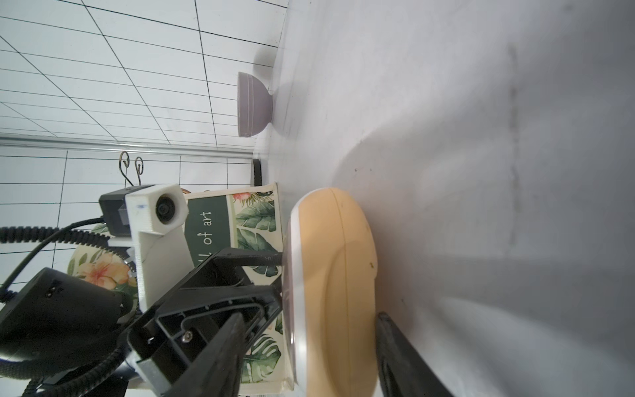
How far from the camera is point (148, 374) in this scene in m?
0.144

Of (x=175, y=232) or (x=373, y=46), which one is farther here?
(x=175, y=232)

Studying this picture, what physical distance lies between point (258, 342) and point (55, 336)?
0.670 feet

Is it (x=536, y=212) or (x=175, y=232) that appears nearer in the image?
(x=536, y=212)

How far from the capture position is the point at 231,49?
0.426 m

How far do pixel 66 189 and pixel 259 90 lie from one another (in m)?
0.790

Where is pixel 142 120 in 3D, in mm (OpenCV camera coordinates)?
(-490, -210, 650)

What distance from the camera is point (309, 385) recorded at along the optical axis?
8.6cm

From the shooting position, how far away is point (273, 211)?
1.322 ft

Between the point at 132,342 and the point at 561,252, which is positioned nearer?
the point at 561,252

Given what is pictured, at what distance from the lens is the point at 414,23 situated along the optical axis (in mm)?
99

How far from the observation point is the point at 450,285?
89mm

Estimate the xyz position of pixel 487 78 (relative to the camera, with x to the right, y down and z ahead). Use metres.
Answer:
(0.058, -0.036, 0.072)

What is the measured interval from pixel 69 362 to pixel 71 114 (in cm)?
71.7

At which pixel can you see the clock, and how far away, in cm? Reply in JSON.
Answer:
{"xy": [330, 257], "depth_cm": 9.4}

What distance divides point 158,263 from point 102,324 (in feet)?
0.220

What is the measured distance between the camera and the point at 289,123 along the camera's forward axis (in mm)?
327

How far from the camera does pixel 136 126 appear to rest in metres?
0.674
